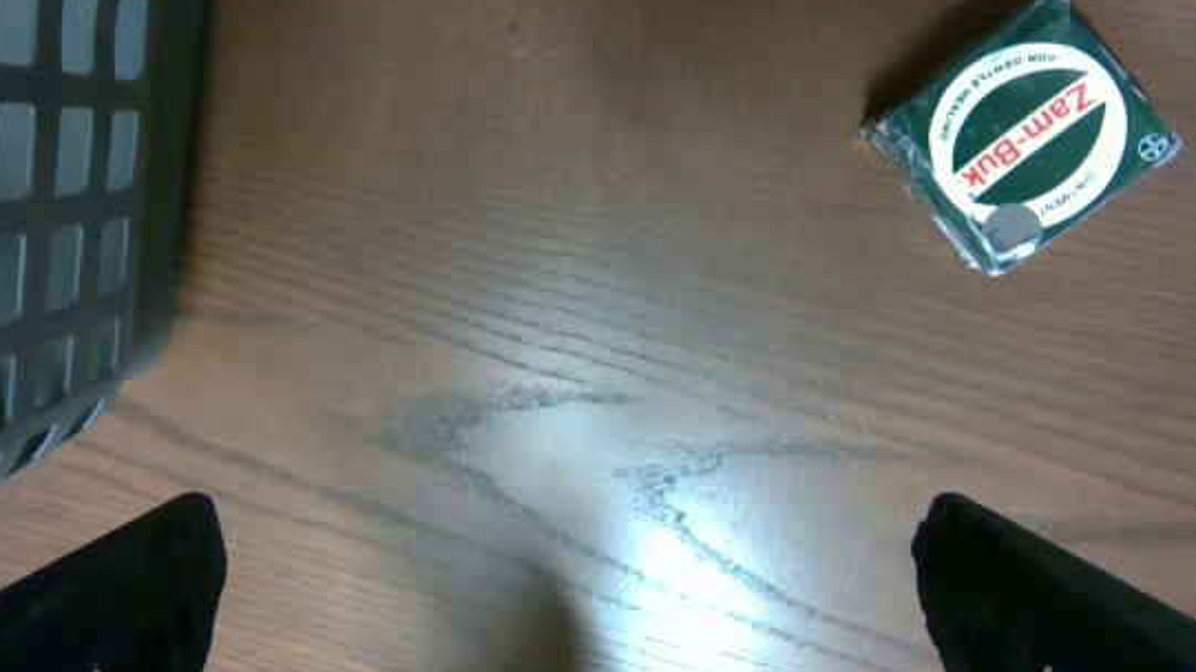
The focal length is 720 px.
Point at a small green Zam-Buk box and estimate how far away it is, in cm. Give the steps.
Pixel: (1031, 131)
Edges: (963, 56), (1080, 217)
Size in pixels = sqrt((1080 - 963)^2 + (217 - 56)^2) = 199 px
Actual size ≈ 6.1 cm
Distance from the camera = focal length * actual size / size in pixels = 720 * 6.1 / 199 = 22.1 cm
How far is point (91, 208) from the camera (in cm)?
22.7
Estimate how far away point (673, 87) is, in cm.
25.4
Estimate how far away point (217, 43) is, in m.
0.28
